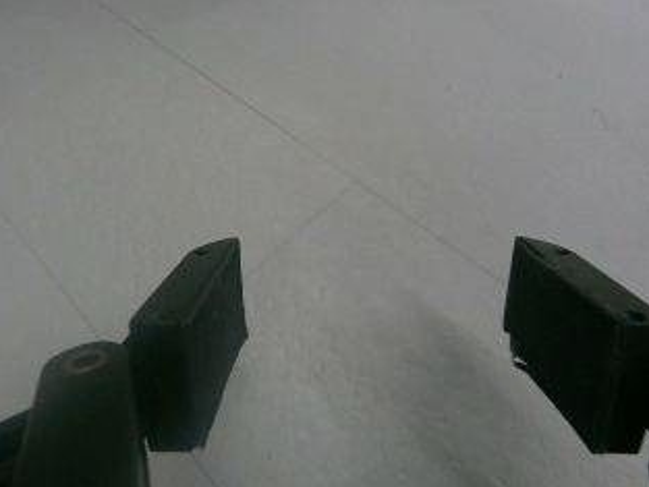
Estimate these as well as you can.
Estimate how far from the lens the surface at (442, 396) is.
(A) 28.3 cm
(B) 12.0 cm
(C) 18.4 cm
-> (B) 12.0 cm
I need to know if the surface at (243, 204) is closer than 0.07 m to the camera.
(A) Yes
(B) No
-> (B) No
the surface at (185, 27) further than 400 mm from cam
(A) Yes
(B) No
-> (B) No
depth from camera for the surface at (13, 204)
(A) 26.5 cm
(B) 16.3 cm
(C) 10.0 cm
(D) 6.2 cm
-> (B) 16.3 cm
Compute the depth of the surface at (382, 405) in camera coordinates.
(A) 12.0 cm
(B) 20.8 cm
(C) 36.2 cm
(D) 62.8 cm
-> (A) 12.0 cm
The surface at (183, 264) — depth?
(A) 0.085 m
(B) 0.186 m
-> (A) 0.085 m
